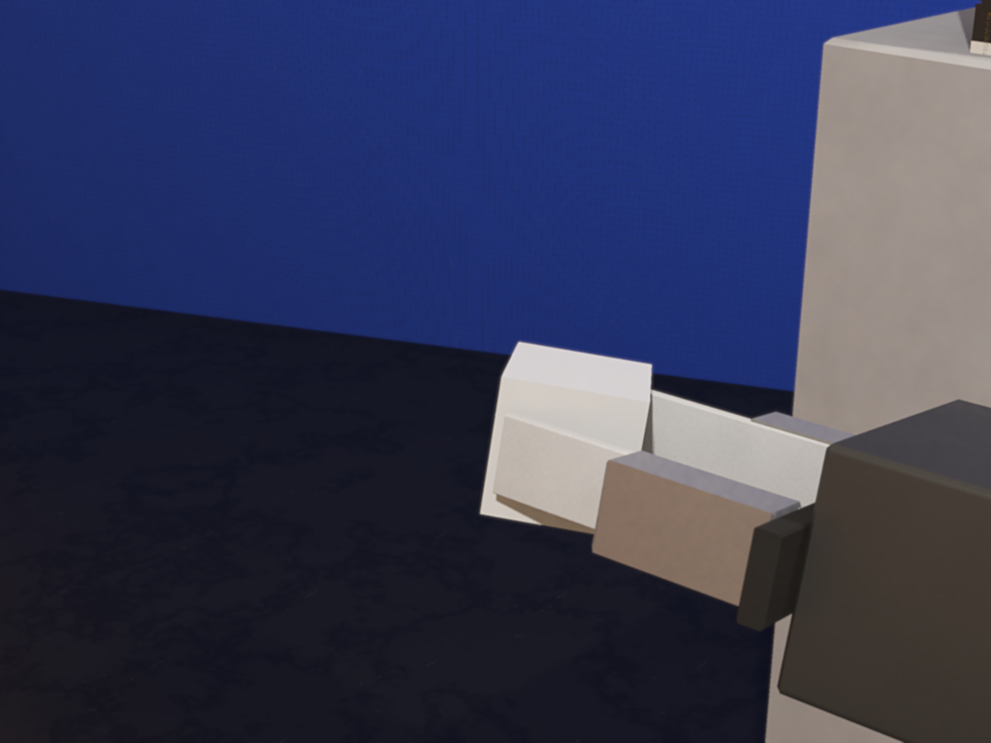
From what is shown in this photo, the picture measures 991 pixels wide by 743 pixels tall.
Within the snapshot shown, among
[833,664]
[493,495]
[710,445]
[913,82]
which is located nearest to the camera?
[833,664]

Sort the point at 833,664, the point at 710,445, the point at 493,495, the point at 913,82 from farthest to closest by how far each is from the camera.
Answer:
the point at 913,82, the point at 710,445, the point at 493,495, the point at 833,664

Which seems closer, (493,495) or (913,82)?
(493,495)

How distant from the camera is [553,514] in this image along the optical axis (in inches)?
13.91

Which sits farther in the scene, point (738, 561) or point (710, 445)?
point (710, 445)

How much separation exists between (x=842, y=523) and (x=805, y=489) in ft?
0.249

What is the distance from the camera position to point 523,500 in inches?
14.06

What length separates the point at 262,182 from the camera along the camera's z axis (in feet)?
10.622

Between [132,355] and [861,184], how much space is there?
235.5 cm

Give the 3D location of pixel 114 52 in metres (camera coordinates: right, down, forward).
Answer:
(-0.790, -0.662, 3.241)

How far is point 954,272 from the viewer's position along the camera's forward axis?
1.009m

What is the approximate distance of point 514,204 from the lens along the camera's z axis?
307.2 cm

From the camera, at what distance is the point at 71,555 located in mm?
2400

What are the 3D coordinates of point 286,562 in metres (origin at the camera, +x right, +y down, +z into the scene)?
(-0.318, 0.291, 2.382)

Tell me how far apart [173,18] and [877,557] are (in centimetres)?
305.3

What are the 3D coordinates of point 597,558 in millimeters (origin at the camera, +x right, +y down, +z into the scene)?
(157, 287, 2399)

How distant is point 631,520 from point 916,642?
0.063m

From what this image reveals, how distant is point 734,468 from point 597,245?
8.772 ft

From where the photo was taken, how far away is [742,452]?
389 mm

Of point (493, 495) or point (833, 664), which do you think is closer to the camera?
point (833, 664)

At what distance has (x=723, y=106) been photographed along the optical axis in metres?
2.870

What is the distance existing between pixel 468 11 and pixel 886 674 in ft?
9.069

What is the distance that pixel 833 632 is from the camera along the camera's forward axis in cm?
30.8
